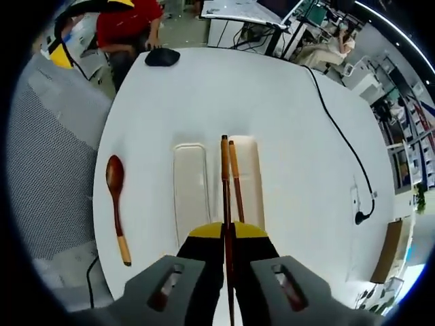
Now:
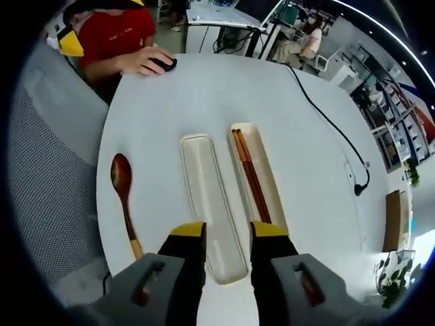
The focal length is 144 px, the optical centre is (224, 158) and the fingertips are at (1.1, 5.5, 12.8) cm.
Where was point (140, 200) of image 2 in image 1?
[130, 200]
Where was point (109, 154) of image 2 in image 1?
[106, 153]
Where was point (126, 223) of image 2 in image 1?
[115, 219]
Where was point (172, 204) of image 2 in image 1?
[158, 210]
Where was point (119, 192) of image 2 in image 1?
[111, 191]
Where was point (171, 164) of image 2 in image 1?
[161, 170]
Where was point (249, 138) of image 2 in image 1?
[243, 154]
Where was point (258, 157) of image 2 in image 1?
[251, 175]
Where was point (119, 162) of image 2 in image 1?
[114, 164]
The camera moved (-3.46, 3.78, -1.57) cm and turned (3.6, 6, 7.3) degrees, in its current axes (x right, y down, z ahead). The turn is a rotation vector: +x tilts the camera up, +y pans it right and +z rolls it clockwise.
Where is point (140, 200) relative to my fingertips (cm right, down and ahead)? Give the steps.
Match in image 1: (130, 200)
Lens distortion: too large to triangulate
Depth by eye ≈ 18.1 cm
Right of the camera ≈ -12.6 cm
Down from the camera ≈ 6.2 cm
From the fingertips = (right, down, depth) − fingertips = (-12.6, 6.2, 18.1) − (1.1, 5.5, 12.8) = (-13.7, 0.7, 5.3) cm
Between the fingers? no
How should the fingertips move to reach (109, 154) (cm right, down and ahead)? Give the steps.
Match in image 1: (106, 153)
Lens distortion: too large to triangulate
Depth by eye ≈ 19.5 cm
Right of the camera ≈ -20.6 cm
Down from the camera ≈ -0.8 cm
From the fingertips = (right, down, depth) − fingertips = (-20.6, -0.8, 19.5) − (1.1, 5.5, 12.8) = (-21.7, -6.3, 6.7) cm
Between the fingers? no
